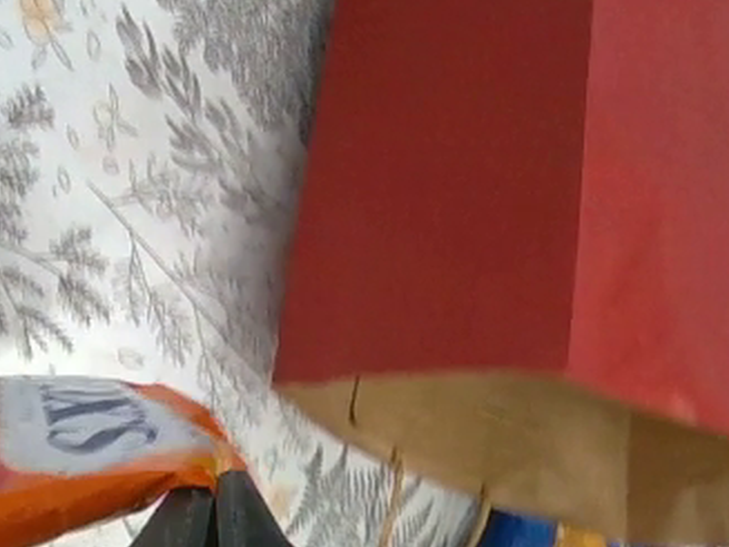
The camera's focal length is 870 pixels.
Comparing how far the surface at (54, 365) and the surface at (364, 110) are from the camera, the nearer is the surface at (54, 365).
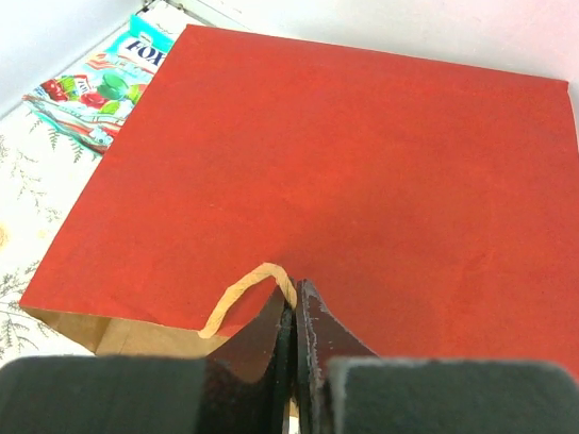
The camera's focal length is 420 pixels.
Comparing how far the surface at (416, 294) and the surface at (196, 124) are from the camera, the nearer is the surface at (416, 294).
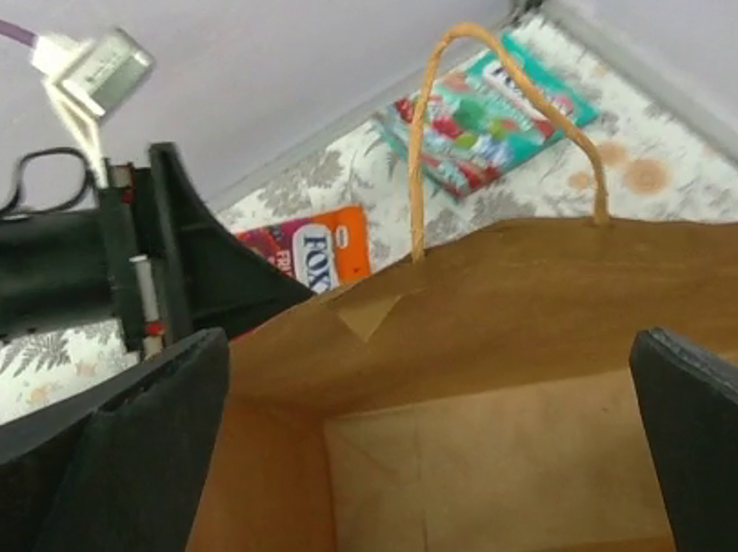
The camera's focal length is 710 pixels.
Comparing how far the surface at (571, 347) and the surface at (608, 374) are from the camera, the nearer is the surface at (571, 347).
